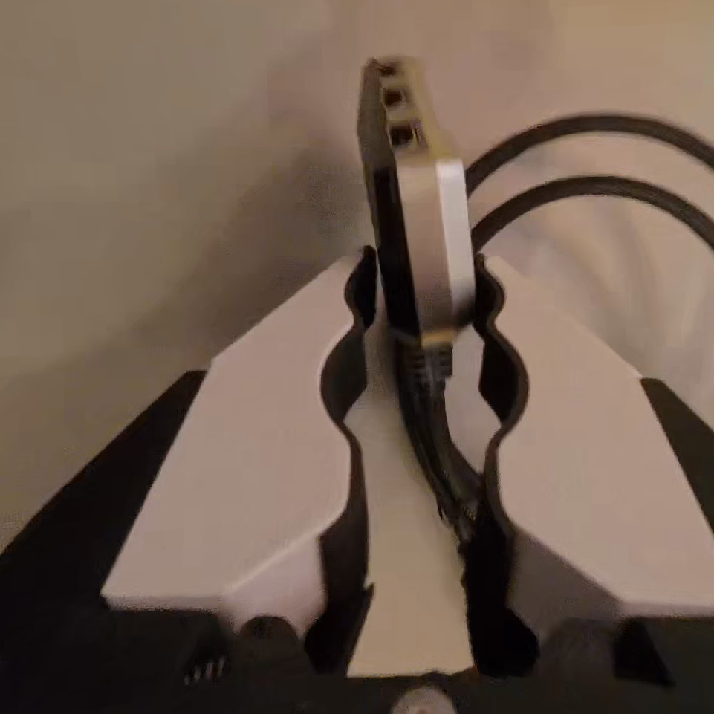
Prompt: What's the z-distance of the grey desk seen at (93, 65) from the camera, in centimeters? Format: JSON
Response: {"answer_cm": 19.6}

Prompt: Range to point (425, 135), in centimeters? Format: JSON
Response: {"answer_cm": 11.6}

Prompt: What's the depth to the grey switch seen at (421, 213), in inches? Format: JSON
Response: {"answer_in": 4.4}

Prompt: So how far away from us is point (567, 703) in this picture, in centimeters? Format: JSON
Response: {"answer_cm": 5.2}

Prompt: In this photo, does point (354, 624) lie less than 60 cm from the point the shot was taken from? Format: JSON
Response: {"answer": true}

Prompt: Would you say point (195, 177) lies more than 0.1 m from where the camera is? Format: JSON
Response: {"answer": true}

